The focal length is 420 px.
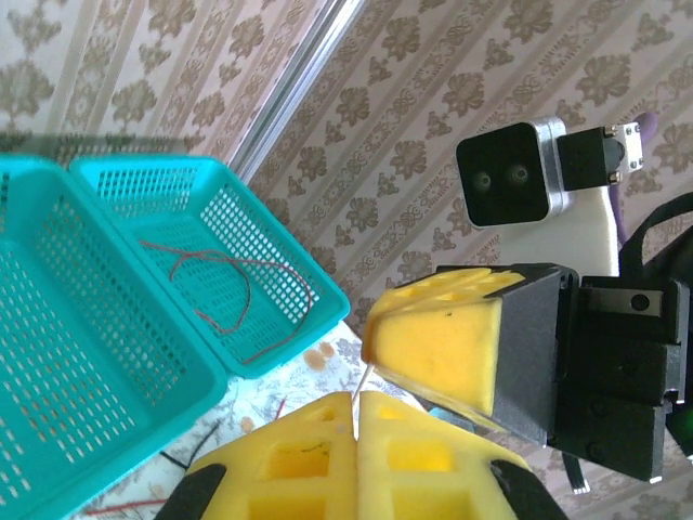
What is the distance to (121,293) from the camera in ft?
1.494

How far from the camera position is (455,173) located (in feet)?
2.310

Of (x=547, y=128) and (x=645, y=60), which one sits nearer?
(x=547, y=128)

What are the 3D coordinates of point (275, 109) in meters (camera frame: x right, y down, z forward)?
(-0.141, -0.284, 0.792)

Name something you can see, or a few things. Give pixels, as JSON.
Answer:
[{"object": "curled red wire", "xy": [248, 287]}]

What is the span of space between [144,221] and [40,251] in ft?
0.551

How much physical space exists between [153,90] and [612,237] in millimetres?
603

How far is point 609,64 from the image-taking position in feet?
1.897

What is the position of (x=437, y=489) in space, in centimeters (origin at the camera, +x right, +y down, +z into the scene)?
(1.2, 3.2, 5.9)

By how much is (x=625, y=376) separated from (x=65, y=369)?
0.494m

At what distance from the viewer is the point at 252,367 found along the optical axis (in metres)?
0.458

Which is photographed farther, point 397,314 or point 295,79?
point 295,79

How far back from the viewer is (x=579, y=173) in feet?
0.544

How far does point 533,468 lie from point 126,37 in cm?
91.6

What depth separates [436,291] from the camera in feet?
0.476

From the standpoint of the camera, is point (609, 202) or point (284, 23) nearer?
point (609, 202)

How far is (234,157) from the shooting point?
854 mm

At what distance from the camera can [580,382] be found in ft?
0.494
